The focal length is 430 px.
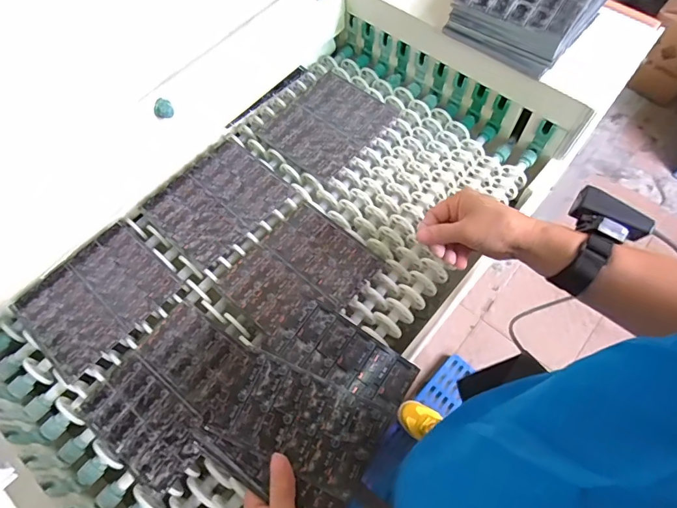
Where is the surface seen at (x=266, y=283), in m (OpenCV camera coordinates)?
(-0.090, 0.037, 0.546)

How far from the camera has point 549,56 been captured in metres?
0.536

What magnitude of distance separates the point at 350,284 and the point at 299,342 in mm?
129

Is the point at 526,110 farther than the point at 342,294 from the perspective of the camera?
Yes

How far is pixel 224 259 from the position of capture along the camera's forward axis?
1.854ft

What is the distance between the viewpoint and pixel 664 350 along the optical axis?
0.759 feet

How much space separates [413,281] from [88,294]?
1.353 ft

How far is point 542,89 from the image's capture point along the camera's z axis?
0.568 meters

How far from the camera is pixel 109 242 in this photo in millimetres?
581

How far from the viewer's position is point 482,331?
149.1 cm

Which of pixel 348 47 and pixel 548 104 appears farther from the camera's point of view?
pixel 348 47

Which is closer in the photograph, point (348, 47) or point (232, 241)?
point (232, 241)

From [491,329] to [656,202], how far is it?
88.2 cm

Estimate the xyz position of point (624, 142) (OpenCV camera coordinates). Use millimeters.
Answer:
(1179, -457, 1791)

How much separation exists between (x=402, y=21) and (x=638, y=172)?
5.058 ft

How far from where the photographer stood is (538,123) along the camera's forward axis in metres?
0.613

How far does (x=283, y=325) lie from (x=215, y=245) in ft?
0.618

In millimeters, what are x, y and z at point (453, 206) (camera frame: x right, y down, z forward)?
(126, -53, 478)

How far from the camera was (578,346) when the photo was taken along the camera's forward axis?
1331mm

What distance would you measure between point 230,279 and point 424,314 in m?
0.337

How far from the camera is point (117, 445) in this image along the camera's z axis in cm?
47.0

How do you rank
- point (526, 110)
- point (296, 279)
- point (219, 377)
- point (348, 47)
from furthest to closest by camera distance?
1. point (348, 47)
2. point (526, 110)
3. point (296, 279)
4. point (219, 377)

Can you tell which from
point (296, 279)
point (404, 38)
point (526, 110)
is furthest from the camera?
point (404, 38)
